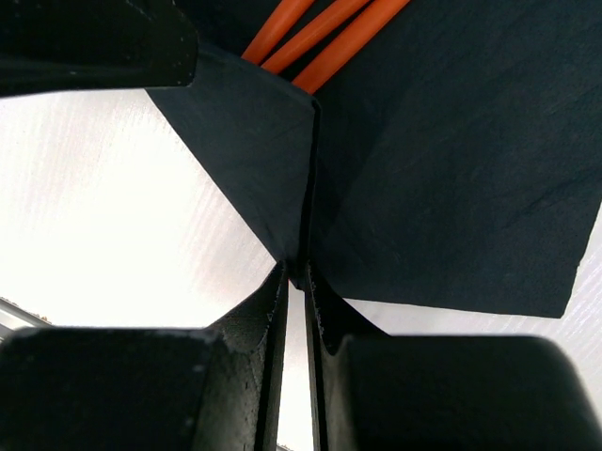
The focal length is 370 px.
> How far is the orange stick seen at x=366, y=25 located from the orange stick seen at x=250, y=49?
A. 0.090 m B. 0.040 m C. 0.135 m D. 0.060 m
B
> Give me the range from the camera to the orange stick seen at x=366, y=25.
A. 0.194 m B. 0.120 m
B
